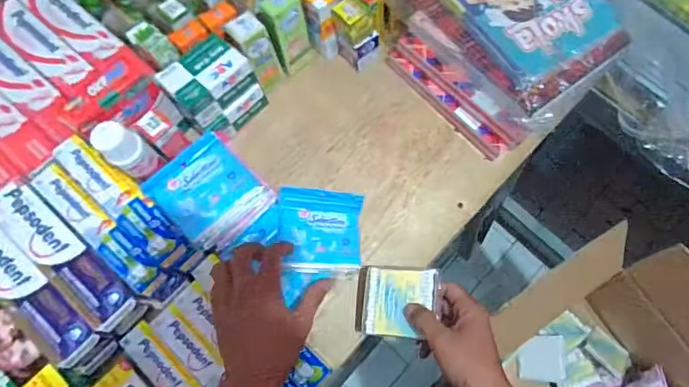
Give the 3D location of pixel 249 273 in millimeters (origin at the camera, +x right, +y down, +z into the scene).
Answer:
(-87, 76, 496)

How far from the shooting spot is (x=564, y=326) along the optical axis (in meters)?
0.82

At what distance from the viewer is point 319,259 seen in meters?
0.56

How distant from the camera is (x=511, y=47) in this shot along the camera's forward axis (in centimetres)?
55.3

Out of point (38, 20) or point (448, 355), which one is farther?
point (38, 20)

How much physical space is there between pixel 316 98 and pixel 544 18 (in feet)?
1.04

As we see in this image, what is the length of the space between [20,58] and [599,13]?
71.1 centimetres

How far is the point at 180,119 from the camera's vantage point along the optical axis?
0.66m

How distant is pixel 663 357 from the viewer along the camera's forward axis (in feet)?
2.43

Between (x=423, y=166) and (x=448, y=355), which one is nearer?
(x=448, y=355)

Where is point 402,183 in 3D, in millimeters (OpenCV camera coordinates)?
(79, -14, 634)

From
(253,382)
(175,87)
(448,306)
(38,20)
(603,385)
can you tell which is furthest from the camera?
(603,385)

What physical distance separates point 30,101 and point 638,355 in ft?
3.15

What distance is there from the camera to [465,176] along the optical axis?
0.63m

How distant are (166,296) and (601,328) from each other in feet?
2.29

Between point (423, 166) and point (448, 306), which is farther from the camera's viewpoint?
point (423, 166)

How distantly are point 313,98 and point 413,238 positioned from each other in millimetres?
239

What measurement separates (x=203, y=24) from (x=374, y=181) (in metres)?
0.28

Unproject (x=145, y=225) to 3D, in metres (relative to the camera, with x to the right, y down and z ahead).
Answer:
(-0.207, 0.033, 0.564)

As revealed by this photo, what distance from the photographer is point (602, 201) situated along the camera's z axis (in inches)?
47.64

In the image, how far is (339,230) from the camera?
1.943 ft

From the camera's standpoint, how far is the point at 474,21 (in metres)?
0.57

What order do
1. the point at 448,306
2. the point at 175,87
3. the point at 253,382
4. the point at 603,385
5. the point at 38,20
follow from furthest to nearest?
the point at 603,385, the point at 38,20, the point at 175,87, the point at 448,306, the point at 253,382
